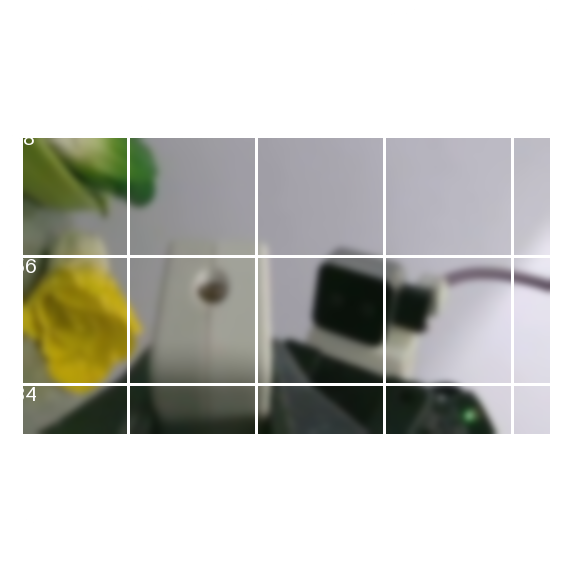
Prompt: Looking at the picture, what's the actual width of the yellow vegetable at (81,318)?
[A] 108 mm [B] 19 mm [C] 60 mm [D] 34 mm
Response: A

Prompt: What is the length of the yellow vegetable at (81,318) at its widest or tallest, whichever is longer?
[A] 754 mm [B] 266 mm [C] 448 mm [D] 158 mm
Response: D

